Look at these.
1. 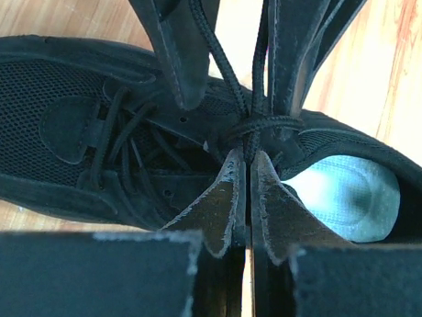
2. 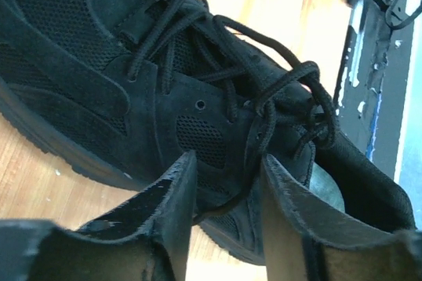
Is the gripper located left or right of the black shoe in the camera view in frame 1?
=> right
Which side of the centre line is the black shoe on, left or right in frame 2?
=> left
